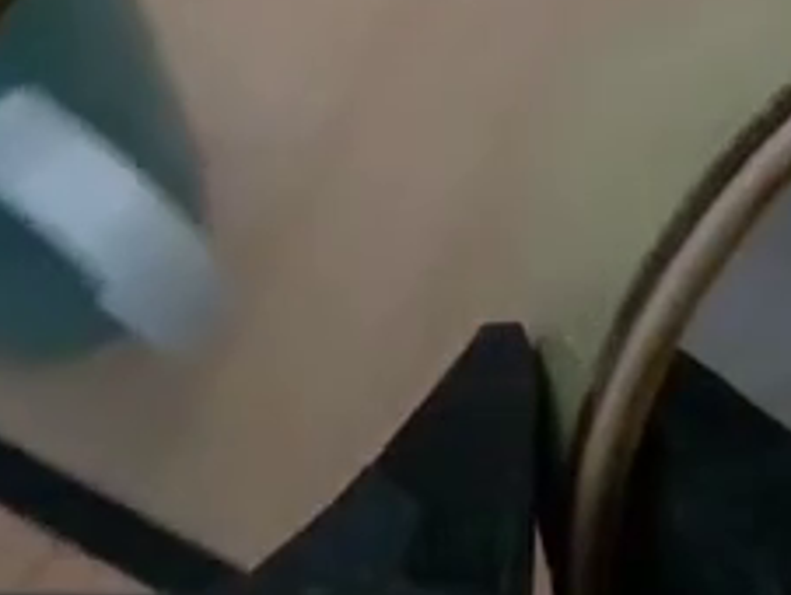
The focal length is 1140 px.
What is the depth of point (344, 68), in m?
0.281
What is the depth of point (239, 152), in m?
0.271
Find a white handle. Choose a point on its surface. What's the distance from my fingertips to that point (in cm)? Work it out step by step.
Where the fingertips would meet: pixel (586, 390), depth: about 11.0 cm
White handle: pixel (40, 166), depth: about 16.3 cm
Forward = object depth - fingertip depth = 16.3 - 11.0 = 5.3 cm
Right of the fingertips: about -7.4 cm
Down from the fingertips: about -2.3 cm
Straight-line distance = sqrt(forward^2 + right^2 + down^2) = sqrt(5.3^2 + (-7.4)^2 + (-2.3)^2) = 9.4 cm
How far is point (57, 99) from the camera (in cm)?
17.6
